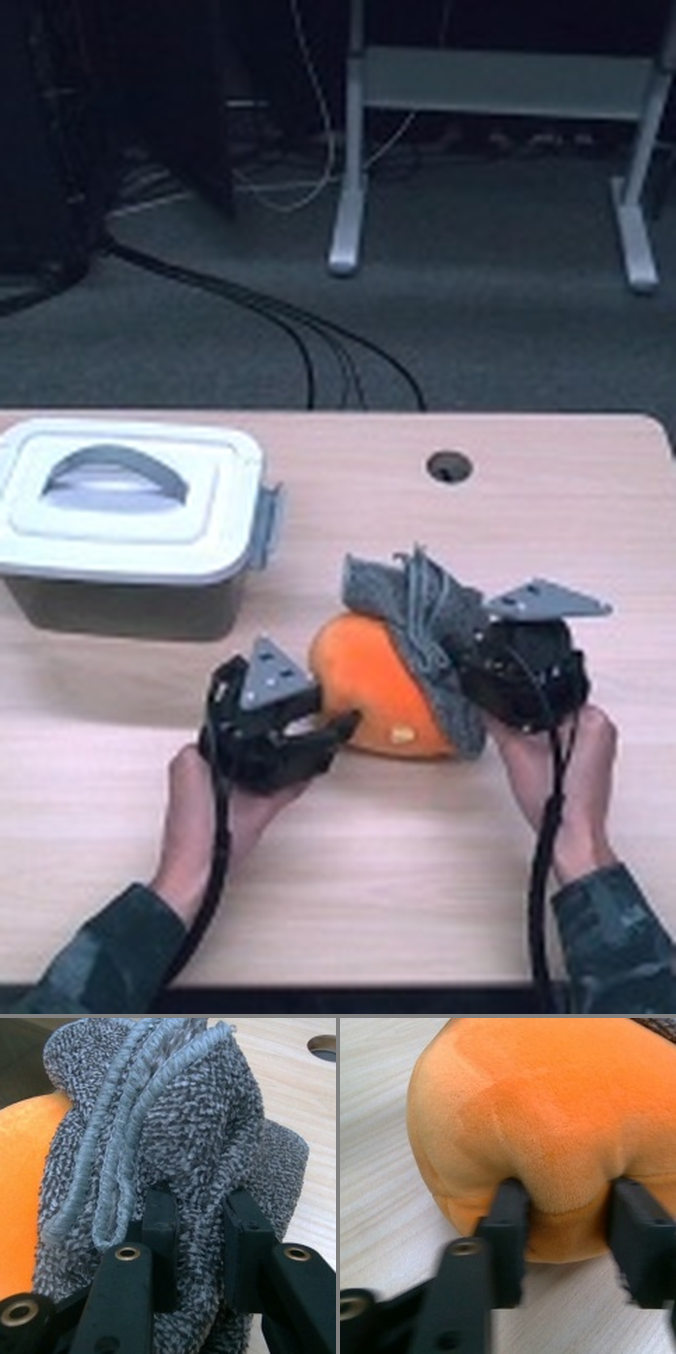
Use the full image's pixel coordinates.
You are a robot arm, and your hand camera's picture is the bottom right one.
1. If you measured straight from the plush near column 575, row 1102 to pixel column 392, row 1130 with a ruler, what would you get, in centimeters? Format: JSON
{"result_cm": 14.5}
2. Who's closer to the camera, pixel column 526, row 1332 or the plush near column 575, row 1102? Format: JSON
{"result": "plush near column 575, row 1102"}
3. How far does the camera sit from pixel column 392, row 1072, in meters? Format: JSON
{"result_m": 0.239}
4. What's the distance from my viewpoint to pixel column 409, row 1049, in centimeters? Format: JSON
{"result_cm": 25.8}
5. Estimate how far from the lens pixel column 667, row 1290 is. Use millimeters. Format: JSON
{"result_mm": 72}
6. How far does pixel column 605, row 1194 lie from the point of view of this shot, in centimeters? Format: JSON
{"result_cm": 8.9}
